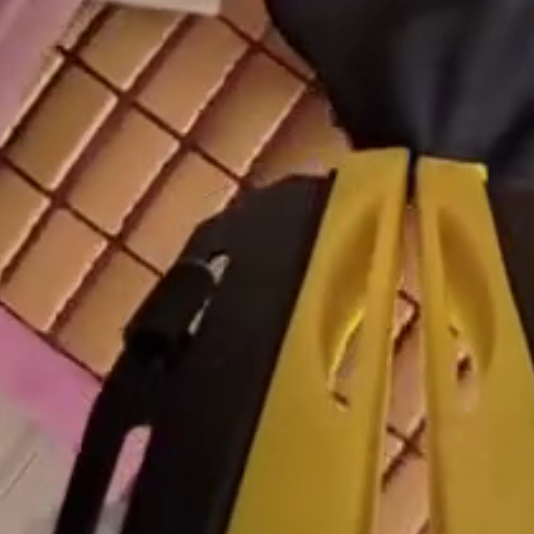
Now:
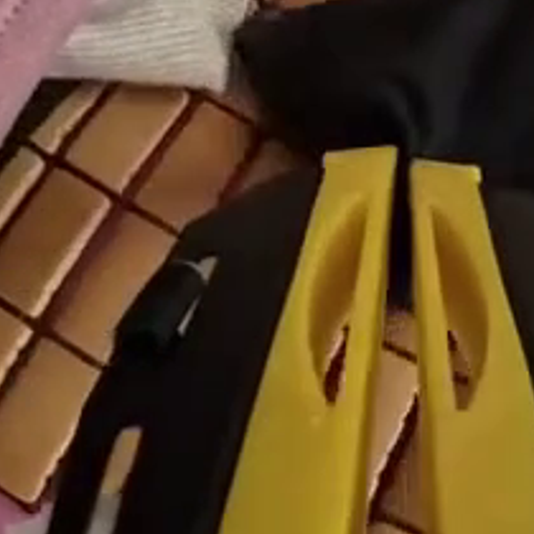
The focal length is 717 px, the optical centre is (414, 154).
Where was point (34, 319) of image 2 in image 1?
[52, 192]
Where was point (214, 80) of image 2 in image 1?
[214, 3]
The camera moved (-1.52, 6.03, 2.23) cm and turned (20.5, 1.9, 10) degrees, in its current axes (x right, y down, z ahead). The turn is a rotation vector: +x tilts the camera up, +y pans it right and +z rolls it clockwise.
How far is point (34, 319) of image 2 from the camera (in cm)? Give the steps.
In image 1: (52, 192)
Lens distortion: too large to triangulate
Depth by eye ≈ 15.6 cm
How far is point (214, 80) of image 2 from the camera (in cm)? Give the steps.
In image 1: (214, 3)
Lens distortion: too large to triangulate
Depth by eye ≈ 18.6 cm
